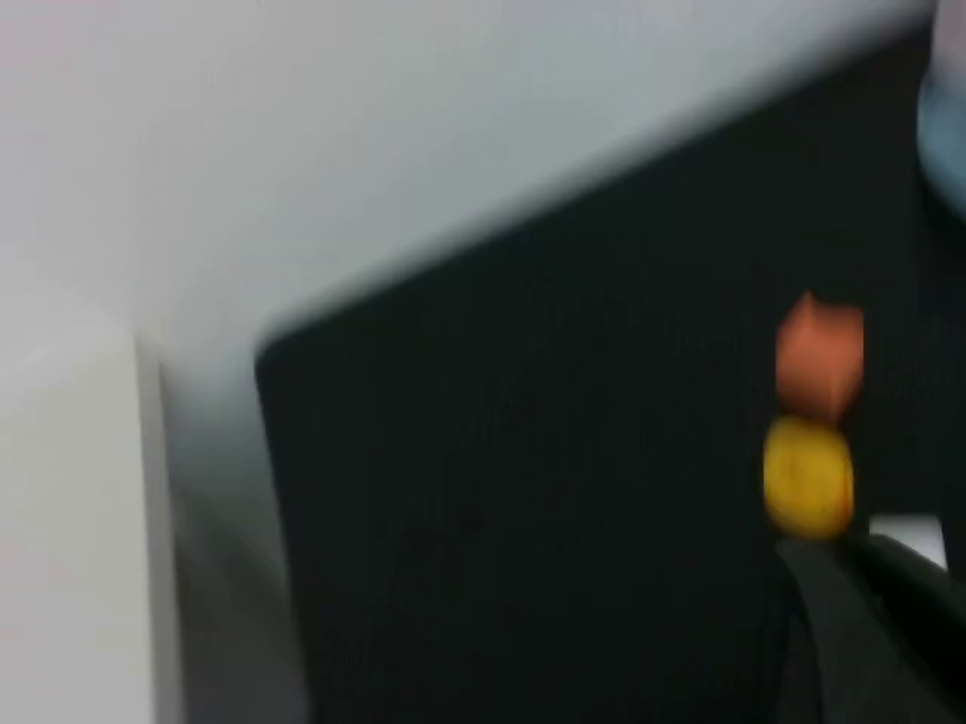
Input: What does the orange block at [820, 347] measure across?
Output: 5.6 cm
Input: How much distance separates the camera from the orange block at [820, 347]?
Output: 58.3 cm
